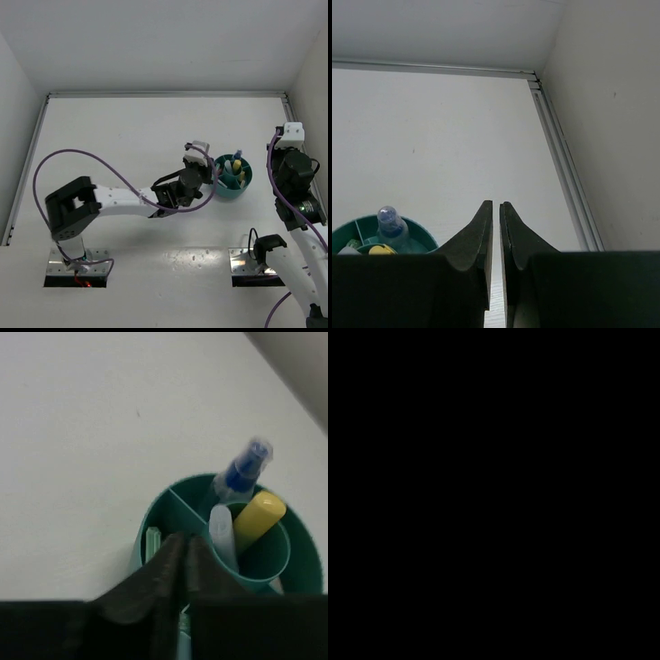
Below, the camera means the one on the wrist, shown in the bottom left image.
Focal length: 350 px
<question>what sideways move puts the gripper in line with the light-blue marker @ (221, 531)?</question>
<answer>20mm to the right.</answer>
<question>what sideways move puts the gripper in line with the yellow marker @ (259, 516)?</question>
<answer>47mm to the right.</answer>
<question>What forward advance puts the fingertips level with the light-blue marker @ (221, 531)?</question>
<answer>50mm.</answer>
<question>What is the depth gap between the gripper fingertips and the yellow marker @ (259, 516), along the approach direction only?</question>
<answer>64mm.</answer>
